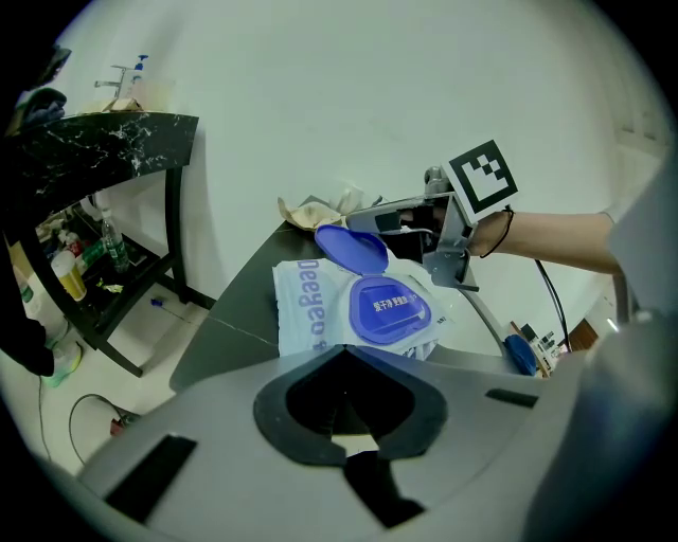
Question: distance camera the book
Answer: No book in this image

Question: Guess how far the point at (x=234, y=157) is from the lens.
Answer: 13.6 inches

Question: Give the depth of the point at (x=361, y=198) relative to the camera.
Answer: 16.1 inches

